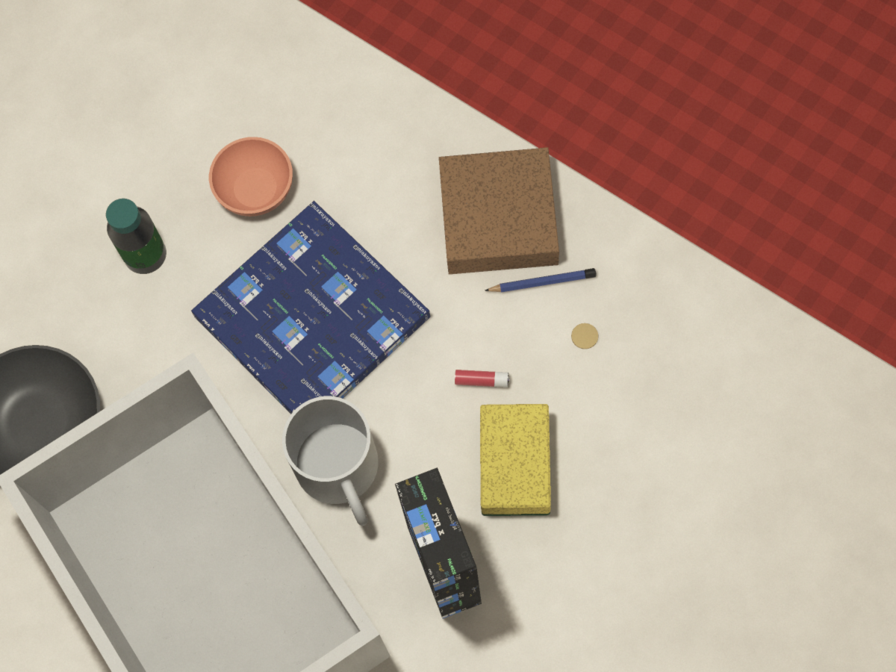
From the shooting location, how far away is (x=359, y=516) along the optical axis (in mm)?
1486

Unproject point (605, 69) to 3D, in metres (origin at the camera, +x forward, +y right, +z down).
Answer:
(2.467, 0.231, -0.390)

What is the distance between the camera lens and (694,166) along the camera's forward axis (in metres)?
2.410

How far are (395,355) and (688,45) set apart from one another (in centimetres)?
106.1

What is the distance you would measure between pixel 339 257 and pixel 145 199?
0.210 m

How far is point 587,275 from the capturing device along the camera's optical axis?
1.609 m

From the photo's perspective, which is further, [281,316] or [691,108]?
[691,108]

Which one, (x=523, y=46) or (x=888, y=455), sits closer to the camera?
(x=888, y=455)

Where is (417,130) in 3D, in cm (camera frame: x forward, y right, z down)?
(167.6, -3.1, -20.5)

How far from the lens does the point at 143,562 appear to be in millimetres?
1540

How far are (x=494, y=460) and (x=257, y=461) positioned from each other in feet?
0.725

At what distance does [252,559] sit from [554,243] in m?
0.407

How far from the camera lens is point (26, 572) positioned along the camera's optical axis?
5.069 ft

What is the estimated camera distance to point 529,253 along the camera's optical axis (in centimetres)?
158.9

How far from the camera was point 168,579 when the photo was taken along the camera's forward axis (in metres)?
1.534

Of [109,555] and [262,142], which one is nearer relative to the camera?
[109,555]

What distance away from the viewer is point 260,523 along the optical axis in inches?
60.93
